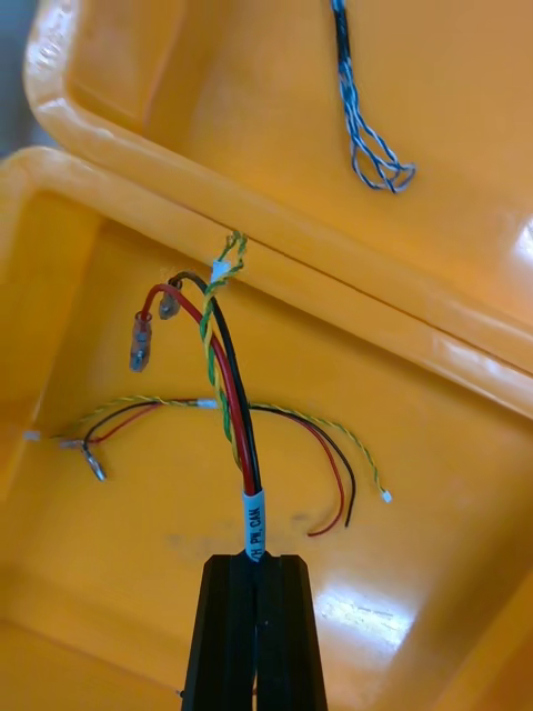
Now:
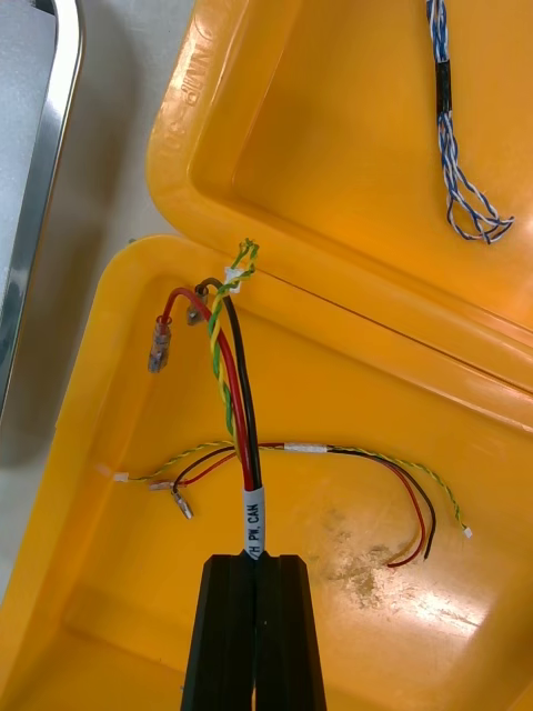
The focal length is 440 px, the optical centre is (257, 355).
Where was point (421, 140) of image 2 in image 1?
[324, 88]
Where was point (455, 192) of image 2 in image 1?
[357, 138]
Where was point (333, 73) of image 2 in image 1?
[238, 21]
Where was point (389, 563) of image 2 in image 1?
[309, 533]
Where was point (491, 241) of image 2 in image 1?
[396, 190]
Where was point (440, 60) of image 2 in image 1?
[337, 8]
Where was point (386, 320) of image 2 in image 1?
[265, 235]
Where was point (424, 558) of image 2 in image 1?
[345, 526]
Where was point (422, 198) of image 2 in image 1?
[327, 145]
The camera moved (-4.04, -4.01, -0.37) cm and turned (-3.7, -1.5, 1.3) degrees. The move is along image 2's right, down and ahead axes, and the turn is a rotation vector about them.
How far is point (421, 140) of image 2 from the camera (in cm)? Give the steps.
In image 1: (324, 88)
Lens distortion: small
Corrected for the turn = (324, 88) rotated by (3.7, 1.5, -1.3) degrees = (332, 45)
Shift in y = 45 − 140 = -95 px
Pixels from centre = 45 − 355 = -310 px
Depth = (focal length × move down − pixels from centre × move ahead) / shift = (440 × (-4.01) − (-310) × (-0.37)) / (-95) = (-1764.4 − 114.7) / (-95) = -1879.1 / (-95) = 19.8 cm
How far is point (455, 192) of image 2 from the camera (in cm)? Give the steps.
In image 1: (357, 138)
Lens distortion: small
Corrected for the turn = (357, 138) rotated by (3.7, 1.5, -1.3) degrees = (367, 97)
Shift in y = 97 − 192 = -95 px
Pixels from centre = 97 − 355 = -258 px
Depth = (focal length × move down − pixels from centre × move ahead) / shift = (440 × (-4.01) − (-258) × (-0.37)) / (-95) = (-1764.4 − 95.46) / (-95) = -1859.86 / (-95) = 19.6 cm
